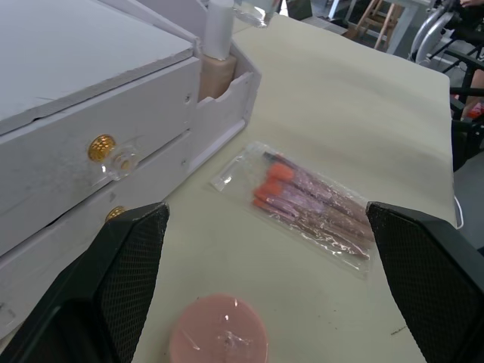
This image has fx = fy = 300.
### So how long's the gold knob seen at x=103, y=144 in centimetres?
~1.4 centimetres.

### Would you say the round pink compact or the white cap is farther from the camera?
The white cap.

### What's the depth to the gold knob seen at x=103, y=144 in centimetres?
~13.7 centimetres.

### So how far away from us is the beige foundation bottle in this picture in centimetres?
~26.1 centimetres.

